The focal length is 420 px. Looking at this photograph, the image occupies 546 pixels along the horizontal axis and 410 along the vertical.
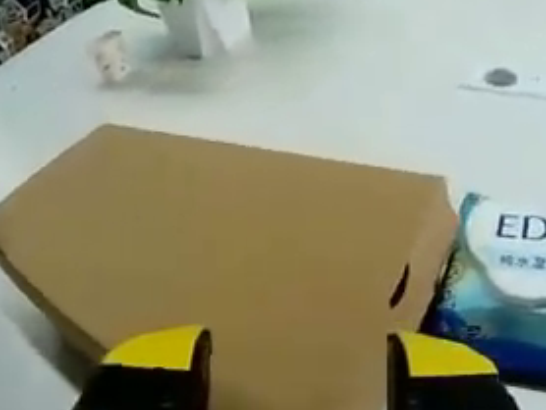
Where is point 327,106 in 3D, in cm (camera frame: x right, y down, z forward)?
(6.0, -10.8, 44.8)

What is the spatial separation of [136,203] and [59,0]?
5.00 meters

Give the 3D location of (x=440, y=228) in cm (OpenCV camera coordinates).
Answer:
(8.5, 1.4, 20.1)

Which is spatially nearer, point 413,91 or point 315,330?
point 315,330

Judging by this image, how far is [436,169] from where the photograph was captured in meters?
0.33

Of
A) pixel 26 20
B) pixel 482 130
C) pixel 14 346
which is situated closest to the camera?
pixel 14 346

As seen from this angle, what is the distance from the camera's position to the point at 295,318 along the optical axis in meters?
0.17

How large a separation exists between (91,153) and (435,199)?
10.30 inches

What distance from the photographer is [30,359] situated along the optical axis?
291 millimetres

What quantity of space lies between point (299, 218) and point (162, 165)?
0.381 feet

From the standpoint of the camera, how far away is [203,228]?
224 millimetres

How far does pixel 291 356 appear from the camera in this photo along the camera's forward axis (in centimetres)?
15.7

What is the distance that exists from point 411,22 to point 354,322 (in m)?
0.55

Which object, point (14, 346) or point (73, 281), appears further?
point (14, 346)

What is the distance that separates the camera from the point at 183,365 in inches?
3.70

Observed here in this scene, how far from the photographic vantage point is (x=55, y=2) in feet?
13.06

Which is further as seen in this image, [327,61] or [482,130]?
[327,61]

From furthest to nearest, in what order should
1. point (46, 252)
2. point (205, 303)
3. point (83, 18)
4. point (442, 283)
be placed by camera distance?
point (83, 18)
point (46, 252)
point (442, 283)
point (205, 303)

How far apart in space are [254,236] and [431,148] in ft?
0.72

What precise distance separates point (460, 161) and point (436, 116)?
74 mm

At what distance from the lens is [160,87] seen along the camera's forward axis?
618 millimetres

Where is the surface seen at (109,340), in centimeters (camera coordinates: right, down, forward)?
(-7.3, 6.2, 16.9)

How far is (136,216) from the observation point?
0.24 meters
